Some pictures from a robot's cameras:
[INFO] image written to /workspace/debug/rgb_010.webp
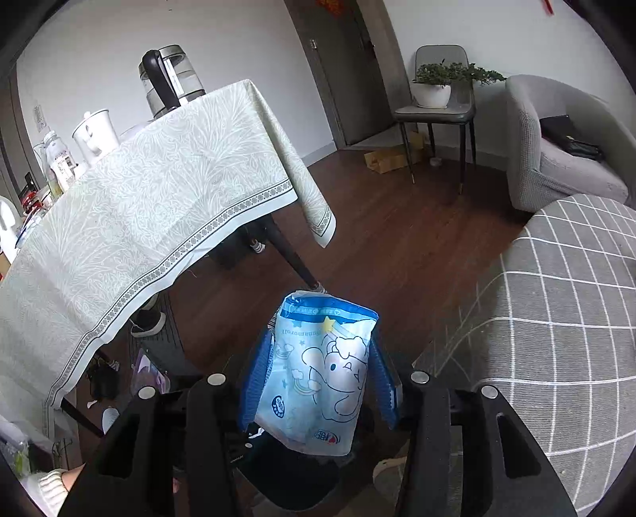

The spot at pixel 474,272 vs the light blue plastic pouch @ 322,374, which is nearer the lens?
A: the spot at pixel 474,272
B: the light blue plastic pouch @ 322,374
B: the light blue plastic pouch @ 322,374
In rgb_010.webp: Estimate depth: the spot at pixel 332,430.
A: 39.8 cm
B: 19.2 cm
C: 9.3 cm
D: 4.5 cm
C: 9.3 cm
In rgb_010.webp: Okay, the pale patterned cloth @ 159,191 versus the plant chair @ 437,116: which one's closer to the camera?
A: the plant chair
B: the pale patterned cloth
B: the pale patterned cloth
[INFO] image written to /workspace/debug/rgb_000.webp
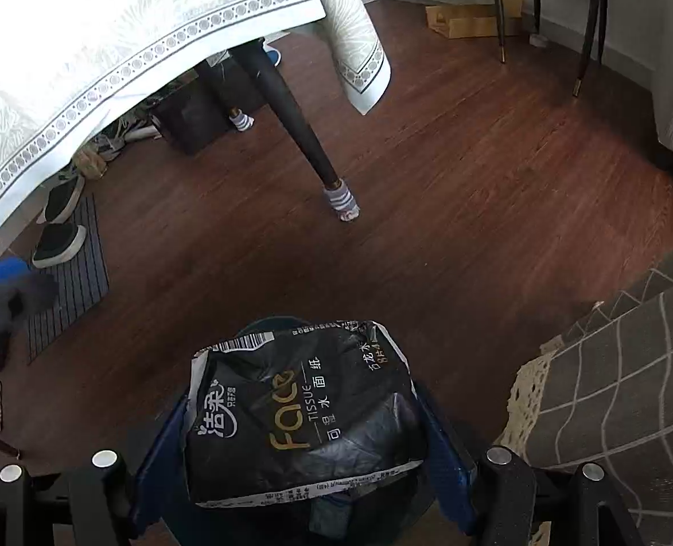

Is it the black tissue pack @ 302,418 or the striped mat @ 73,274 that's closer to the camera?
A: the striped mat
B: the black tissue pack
B: the black tissue pack
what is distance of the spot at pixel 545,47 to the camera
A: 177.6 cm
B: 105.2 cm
B: 105.2 cm
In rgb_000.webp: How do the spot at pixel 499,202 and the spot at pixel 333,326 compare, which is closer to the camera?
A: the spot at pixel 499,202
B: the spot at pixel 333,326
B: the spot at pixel 333,326
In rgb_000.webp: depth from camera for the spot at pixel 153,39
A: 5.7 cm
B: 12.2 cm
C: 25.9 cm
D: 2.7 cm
C: 25.9 cm
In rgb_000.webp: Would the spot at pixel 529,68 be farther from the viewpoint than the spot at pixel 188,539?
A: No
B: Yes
B: Yes
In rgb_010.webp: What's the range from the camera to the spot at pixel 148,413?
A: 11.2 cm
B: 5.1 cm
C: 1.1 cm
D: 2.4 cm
B: 5.1 cm
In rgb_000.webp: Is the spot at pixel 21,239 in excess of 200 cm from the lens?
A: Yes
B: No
B: No
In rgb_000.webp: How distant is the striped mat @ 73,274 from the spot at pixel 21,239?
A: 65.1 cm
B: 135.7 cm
A: 65.1 cm
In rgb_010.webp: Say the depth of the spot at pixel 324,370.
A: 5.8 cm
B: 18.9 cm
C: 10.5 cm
C: 10.5 cm
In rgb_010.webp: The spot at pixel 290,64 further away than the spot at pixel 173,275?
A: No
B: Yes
B: Yes
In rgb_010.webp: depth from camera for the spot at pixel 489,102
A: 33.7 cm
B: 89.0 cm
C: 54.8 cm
B: 89.0 cm
